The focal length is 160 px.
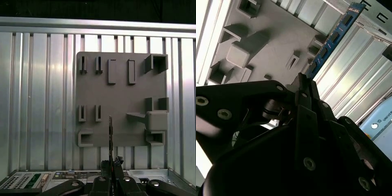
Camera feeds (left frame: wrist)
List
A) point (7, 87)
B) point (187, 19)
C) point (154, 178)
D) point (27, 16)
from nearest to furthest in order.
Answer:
point (154, 178) → point (7, 87) → point (27, 16) → point (187, 19)

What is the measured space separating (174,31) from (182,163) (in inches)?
12.68

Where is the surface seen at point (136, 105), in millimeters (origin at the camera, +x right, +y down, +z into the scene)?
(88, 18, 372)

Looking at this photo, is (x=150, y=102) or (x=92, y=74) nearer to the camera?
(x=150, y=102)

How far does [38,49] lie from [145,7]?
45.17 inches

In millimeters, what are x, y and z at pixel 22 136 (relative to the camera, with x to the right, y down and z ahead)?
(-170, 88, 362)

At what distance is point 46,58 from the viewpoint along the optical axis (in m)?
0.375

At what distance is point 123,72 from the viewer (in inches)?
14.74

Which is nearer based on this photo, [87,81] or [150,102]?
[150,102]

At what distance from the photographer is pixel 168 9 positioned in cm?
125.5

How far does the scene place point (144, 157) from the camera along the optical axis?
372 millimetres

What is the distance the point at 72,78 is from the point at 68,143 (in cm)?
14.8

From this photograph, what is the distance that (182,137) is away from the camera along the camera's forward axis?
37.9 centimetres

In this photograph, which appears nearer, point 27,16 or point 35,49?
point 35,49

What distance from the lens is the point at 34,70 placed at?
0.372 meters

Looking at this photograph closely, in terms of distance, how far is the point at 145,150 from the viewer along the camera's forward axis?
0.374 metres

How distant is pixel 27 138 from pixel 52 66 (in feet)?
0.573

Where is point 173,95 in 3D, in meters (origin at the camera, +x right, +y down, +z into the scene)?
(0.181, -0.006, 0.384)

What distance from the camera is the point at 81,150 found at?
366 mm

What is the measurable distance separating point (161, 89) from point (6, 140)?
0.373m

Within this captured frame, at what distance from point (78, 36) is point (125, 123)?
230 millimetres

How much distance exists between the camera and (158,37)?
15.49 inches

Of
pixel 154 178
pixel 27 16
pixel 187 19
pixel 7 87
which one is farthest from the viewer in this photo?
pixel 187 19
